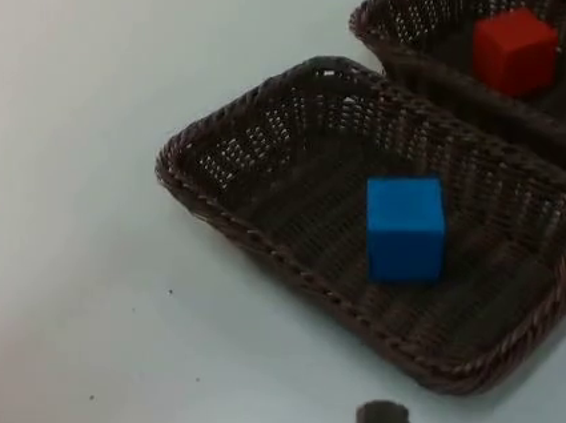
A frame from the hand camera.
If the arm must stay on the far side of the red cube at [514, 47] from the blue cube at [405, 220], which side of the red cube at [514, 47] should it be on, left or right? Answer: right
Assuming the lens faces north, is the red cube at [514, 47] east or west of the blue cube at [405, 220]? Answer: east
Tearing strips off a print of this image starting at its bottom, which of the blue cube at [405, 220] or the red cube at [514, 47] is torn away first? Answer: the blue cube
